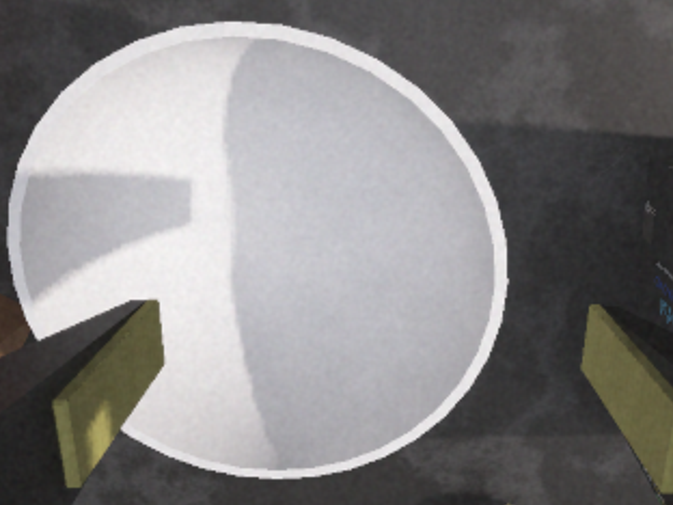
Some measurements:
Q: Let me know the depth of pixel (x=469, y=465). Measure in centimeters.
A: 22.2 cm
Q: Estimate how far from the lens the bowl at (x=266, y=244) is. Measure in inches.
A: 7.4 in
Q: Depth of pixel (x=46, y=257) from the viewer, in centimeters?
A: 14.8 cm
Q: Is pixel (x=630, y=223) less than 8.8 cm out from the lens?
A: no
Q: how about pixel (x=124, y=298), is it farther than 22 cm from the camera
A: no
